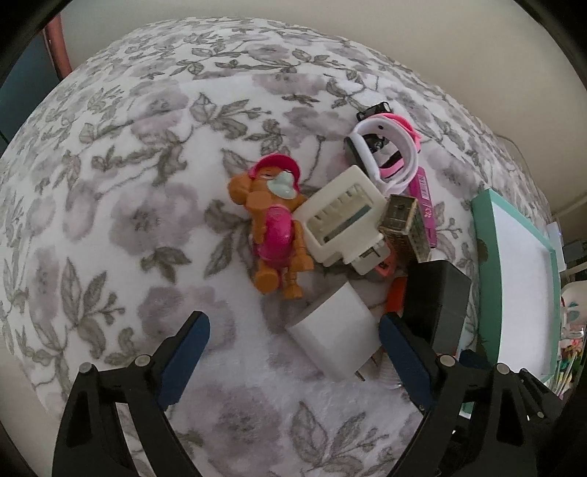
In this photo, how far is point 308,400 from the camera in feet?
0.386

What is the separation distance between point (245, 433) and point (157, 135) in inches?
9.41

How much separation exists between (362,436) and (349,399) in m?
0.037

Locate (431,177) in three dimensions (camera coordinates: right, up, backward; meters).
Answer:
(0.143, 0.077, -0.190)

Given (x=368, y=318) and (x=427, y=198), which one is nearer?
(x=368, y=318)

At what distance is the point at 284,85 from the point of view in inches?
7.25

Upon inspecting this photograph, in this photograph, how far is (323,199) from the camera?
4.77 inches

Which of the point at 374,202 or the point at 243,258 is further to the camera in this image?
the point at 243,258

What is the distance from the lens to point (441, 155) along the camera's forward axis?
191 mm

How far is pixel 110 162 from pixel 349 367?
23.9cm

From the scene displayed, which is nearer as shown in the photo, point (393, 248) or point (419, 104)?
point (393, 248)

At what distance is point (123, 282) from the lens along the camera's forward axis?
0.118m

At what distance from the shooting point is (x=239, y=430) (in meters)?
0.104

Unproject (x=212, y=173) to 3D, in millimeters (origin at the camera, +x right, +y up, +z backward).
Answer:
(-59, 58, -150)

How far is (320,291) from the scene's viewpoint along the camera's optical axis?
0.457 ft

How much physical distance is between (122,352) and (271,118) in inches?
8.54

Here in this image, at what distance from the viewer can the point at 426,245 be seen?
119mm

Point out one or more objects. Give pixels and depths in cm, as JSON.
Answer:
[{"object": "white charger cube", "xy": [334, 334], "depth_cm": 10.9}, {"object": "cream plug block", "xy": [345, 220], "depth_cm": 11.6}]
